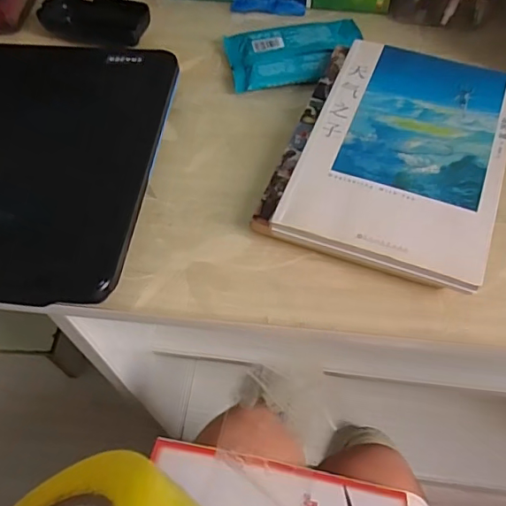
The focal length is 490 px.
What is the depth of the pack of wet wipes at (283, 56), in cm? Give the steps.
Endpoints: (226, 57), (362, 38)
True size ≈ 13.2 cm
Size in the image = √((362 - 226)² + (57 - 38)²) = 137 px
Distance = focal length × true size / size in the image = 490 × 13.2 / 137 = 47.2 cm
